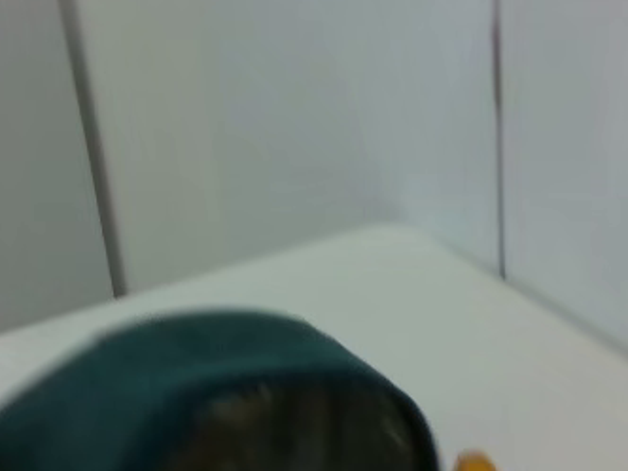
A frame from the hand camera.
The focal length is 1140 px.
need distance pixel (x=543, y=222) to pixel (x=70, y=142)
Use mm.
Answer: About 824 millimetres, straight-line.
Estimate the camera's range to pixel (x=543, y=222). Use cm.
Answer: 62.3 centimetres.
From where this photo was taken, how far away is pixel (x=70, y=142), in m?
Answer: Maybe 1.332 metres.
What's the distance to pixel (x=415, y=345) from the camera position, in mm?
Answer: Estimated at 654 millimetres.
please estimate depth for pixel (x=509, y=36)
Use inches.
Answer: 23.2 inches or so.
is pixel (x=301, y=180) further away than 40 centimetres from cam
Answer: Yes.
